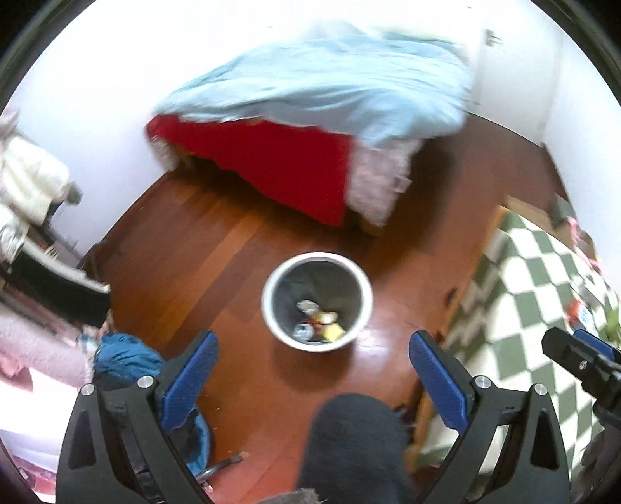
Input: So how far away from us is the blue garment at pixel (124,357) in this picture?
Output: 51.4 cm, roughly.
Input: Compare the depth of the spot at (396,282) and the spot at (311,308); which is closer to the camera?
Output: The spot at (311,308) is in front.
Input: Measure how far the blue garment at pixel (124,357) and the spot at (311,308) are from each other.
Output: About 61.7 cm, straight-line.
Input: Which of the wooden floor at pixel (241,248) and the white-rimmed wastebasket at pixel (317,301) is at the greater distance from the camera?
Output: Looks like the wooden floor.
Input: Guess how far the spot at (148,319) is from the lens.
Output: 82.4 cm or so.
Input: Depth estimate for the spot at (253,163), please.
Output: Roughly 86.9 cm.
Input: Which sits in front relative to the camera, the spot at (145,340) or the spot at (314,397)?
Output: I'd say the spot at (314,397).
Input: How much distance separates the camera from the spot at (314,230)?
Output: 97.5 cm.
